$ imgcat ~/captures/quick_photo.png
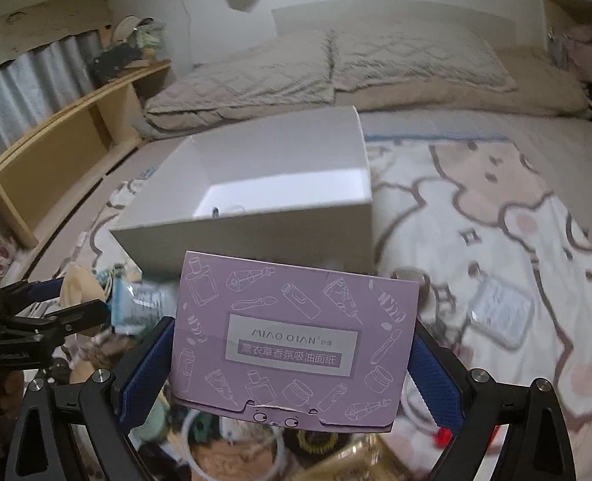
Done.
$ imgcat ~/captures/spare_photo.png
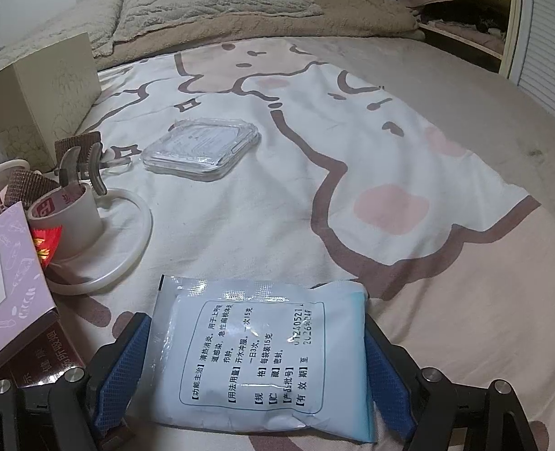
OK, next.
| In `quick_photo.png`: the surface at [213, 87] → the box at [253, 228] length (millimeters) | 820 |
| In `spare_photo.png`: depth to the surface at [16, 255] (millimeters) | 83 |
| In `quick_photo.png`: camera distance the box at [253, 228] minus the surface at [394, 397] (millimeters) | 150 |
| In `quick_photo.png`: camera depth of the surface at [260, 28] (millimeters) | 894 |
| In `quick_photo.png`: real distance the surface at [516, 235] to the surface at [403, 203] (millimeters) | 176 |
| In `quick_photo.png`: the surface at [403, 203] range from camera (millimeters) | 365 |
